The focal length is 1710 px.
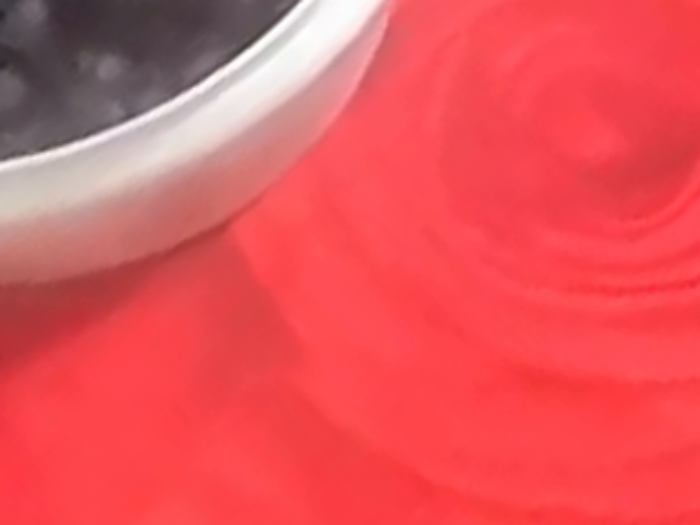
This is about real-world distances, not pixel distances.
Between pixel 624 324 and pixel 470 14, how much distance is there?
0.067m

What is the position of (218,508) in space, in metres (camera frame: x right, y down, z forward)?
(-0.023, 0.044, 0.309)

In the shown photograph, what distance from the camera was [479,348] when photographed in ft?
1.038

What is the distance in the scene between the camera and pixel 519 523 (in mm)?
308

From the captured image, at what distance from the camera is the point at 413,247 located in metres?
0.321

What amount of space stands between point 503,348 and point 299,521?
0.049 meters

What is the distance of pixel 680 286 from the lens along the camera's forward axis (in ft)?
1.040

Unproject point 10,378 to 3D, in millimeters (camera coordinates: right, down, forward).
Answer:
(-61, 21, 314)

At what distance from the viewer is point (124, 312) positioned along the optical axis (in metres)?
0.316

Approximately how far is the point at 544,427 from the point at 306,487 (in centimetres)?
4.5

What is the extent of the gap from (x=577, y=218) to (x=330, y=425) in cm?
6.0

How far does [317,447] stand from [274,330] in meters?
0.023

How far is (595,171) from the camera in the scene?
0.323m

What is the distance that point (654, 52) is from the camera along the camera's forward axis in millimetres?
328

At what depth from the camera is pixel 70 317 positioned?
1.038 feet

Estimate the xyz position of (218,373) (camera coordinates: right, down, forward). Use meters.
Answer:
(-0.024, 0.020, 0.315)

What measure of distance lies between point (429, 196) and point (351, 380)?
38 mm

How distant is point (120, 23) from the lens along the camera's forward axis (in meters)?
0.285
